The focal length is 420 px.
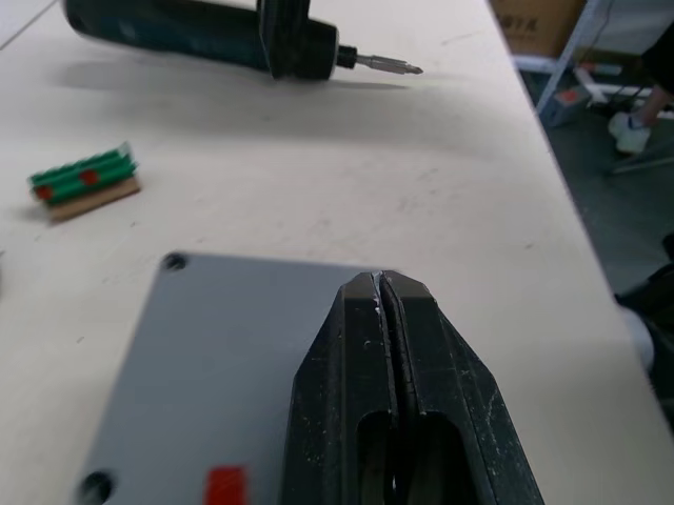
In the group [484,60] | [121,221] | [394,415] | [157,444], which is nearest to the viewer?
[394,415]

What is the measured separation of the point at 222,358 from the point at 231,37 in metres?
0.218

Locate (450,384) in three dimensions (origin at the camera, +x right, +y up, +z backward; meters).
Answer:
(0.017, -0.020, -0.061)

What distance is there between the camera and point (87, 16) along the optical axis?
0.247m

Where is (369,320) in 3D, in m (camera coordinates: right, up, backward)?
(0.005, -0.012, -0.070)

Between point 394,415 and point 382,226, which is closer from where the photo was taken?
point 394,415

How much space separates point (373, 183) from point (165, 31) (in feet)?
0.515

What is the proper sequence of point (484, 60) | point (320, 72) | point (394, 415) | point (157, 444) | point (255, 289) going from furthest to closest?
point (484, 60)
point (320, 72)
point (255, 289)
point (157, 444)
point (394, 415)

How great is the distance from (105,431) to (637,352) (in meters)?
0.209

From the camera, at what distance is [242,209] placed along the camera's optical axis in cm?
21.1

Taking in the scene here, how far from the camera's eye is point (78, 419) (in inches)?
5.57

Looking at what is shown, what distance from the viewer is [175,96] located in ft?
0.869

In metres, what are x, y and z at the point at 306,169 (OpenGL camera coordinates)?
(-0.017, 0.045, -0.234)

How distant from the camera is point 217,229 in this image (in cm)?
20.1

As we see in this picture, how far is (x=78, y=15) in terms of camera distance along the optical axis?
0.247 metres

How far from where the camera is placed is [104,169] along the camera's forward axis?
0.656ft

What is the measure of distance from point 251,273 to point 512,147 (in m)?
0.220

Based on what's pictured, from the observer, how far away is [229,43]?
0.255m

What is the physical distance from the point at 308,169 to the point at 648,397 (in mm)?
192

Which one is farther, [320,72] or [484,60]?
[484,60]

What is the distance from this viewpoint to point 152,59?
0.948ft

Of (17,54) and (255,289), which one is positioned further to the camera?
(17,54)

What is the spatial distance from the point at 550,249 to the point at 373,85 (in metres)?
0.167
